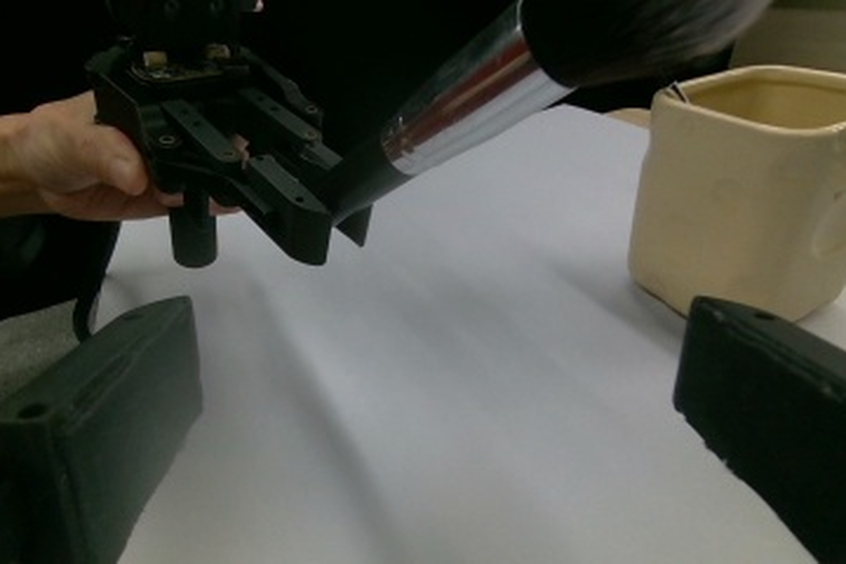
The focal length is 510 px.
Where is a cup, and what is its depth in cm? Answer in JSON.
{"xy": [764, 182], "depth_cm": 20.3}
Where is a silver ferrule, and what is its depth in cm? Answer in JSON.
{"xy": [489, 88], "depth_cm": 10.5}
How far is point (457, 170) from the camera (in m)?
0.467
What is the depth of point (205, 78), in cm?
21.0
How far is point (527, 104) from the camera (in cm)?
10.5
